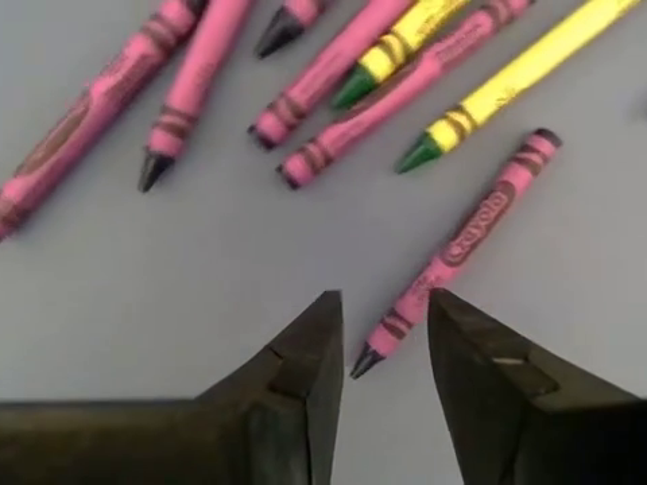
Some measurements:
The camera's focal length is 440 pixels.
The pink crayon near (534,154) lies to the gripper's right.
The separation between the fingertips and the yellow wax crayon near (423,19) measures 8 cm.
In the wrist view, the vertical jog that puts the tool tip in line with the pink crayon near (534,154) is 4 cm up.
